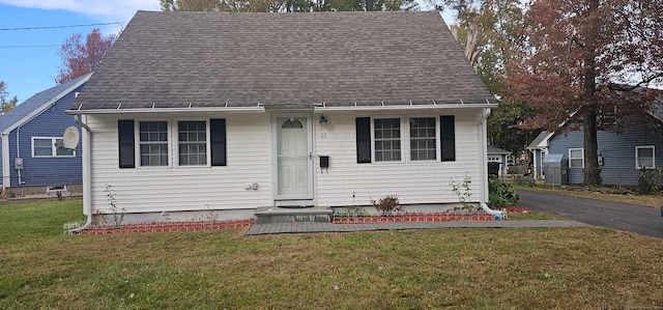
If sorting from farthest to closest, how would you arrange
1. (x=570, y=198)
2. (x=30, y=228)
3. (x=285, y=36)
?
1. (x=570, y=198)
2. (x=285, y=36)
3. (x=30, y=228)

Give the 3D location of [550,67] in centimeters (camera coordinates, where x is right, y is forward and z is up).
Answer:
(951, 1869, 378)

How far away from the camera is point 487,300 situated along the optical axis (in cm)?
426

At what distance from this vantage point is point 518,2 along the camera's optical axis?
3016 centimetres

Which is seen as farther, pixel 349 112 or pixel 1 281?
pixel 349 112

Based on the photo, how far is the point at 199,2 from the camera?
86.0 ft

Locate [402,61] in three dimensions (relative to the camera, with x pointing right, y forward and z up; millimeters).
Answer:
(1817, 11023, 2387)

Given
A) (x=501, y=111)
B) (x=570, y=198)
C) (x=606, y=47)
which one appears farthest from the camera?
(x=501, y=111)

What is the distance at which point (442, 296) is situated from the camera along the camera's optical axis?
4363mm

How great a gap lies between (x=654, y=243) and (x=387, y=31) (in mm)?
8174

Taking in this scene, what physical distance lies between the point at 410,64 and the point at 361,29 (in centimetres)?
233

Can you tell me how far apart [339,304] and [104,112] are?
713cm

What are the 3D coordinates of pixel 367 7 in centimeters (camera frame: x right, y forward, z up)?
(252, 3031, 1036)

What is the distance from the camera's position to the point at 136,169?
31.0ft

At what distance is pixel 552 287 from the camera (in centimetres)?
456

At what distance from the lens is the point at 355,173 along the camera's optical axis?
987 cm

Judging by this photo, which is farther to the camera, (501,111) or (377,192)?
(501,111)

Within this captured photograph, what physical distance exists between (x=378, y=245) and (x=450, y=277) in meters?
1.75

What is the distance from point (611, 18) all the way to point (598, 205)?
918cm

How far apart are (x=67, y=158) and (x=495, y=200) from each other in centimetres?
2032

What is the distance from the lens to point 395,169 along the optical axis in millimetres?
9867

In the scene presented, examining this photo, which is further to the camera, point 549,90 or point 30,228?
point 549,90

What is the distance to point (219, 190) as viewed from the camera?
9648 millimetres
